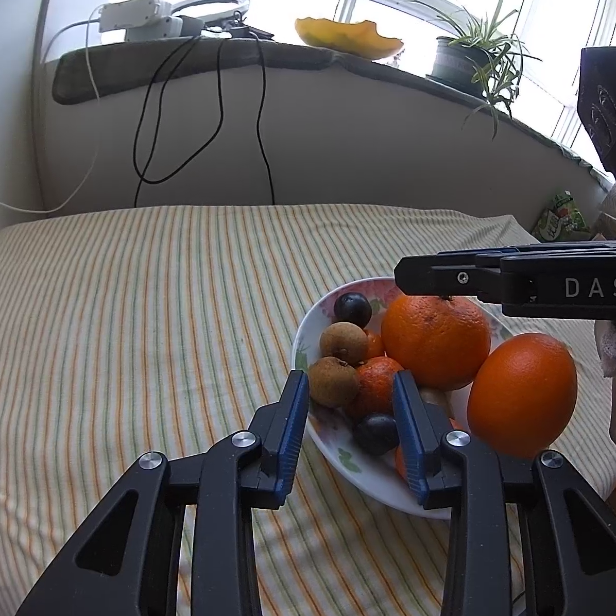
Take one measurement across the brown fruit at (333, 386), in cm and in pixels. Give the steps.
True size ≈ 2.5 cm
Opposite edges: (333, 357), (333, 407)
Apparent size = 407 − 357 = 50 px
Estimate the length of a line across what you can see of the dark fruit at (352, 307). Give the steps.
True size ≈ 2.4 cm
Opposite edges: (335, 302), (372, 314)
Apparent size = √((372 − 335)² + (314 − 302)²) = 39 px
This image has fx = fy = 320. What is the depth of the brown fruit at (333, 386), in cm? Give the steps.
Distance from the camera = focal length × true size / apparent size = 320 × 2.5 / 50 = 16.0 cm
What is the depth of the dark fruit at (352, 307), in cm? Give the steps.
Distance from the camera = focal length × true size / apparent size = 320 × 2.4 / 39 = 19.7 cm
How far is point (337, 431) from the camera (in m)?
0.147
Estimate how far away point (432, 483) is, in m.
0.066
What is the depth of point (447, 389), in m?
0.177
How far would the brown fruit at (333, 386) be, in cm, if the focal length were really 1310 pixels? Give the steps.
Distance from the camera = focal length × true size / apparent size = 1310 × 2.5 / 50 = 65.5 cm
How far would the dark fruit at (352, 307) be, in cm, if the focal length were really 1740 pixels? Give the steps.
Distance from the camera = focal length × true size / apparent size = 1740 × 2.4 / 39 = 107.1 cm
